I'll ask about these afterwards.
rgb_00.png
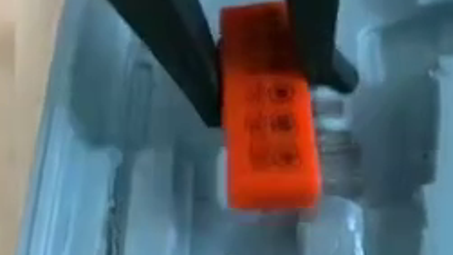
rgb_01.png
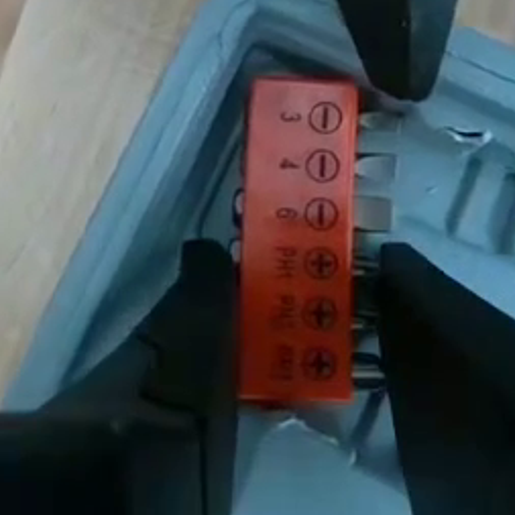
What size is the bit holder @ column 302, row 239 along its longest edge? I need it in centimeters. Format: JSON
{"result_cm": 5.1}

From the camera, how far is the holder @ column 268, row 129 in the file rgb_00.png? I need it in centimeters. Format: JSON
{"result_cm": 11.3}

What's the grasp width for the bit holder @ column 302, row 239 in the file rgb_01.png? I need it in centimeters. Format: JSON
{"result_cm": 1.8}

